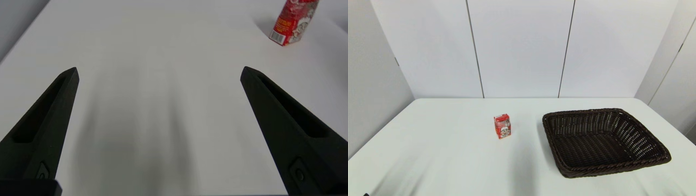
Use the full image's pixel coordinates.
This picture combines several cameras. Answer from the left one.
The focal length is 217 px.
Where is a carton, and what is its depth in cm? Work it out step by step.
Pixel: (295, 17)
Endpoints: (282, 9), (309, 22)
Apparent span = √((309 - 282)² + (22 - 9)²) = 30 px
Actual span ≈ 5.4 cm
Distance = focal length × actual span / apparent span = 217 × 5.4 / 30 = 39.1 cm
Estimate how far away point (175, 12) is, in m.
0.488
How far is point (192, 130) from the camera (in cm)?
26.4
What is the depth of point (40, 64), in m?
0.362
